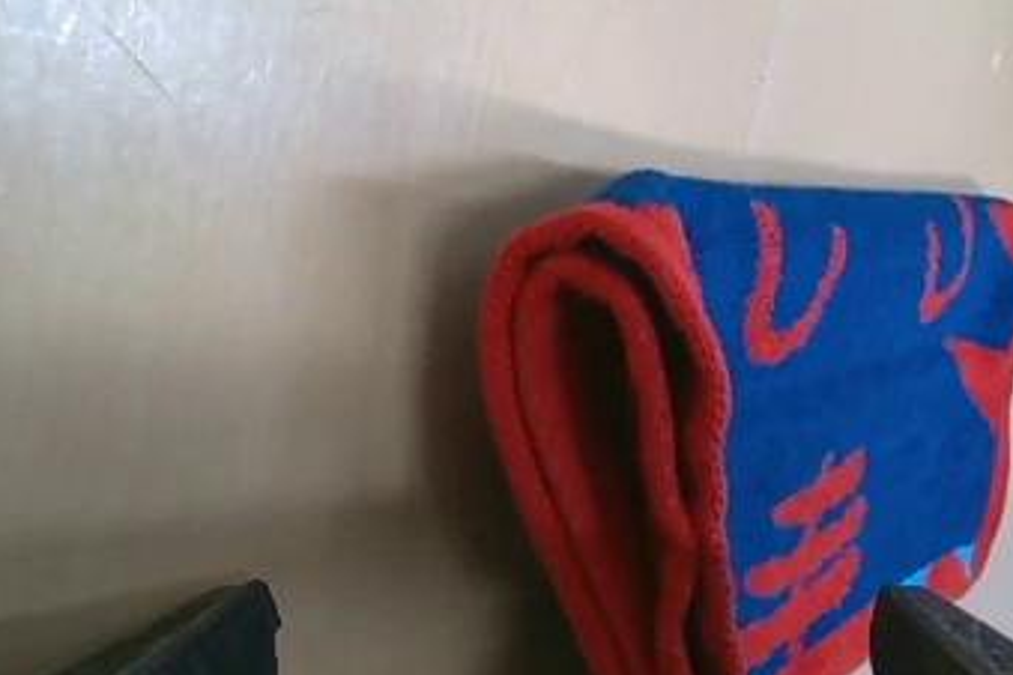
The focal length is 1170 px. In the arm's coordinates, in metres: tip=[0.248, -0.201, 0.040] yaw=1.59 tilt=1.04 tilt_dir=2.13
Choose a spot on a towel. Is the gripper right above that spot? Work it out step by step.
Towel: at (748, 383)
Where the gripper would land: (378, 540)
Offset right in the picture ≈ 0.072 m
Offset up in the picture ≈ 0.007 m
Picture right, in the arm's axes = (cos(yaw), sin(yaw)) = (cos(1.59), sin(1.59)) = (-0.019, 1.000)
Picture up, in the arm's axes = (-sin(yaw), cos(yaw)) = (-1.000, -0.019)
Move = offset right * picture right + offset up * picture up = 0.072 * (-0.019, 1.000) + 0.007 * (-1.000, -0.019) = (-0.008, 0.072) m
New position = tip + move = (0.248, -0.201) + (-0.008, 0.072) = (0.240, -0.129) m
Length of the move = sqrt((-0.008)^2 + 0.072^2) = 0.072 m
Lined up (within 0.02 m)? 0.072 >= 0.02, so no
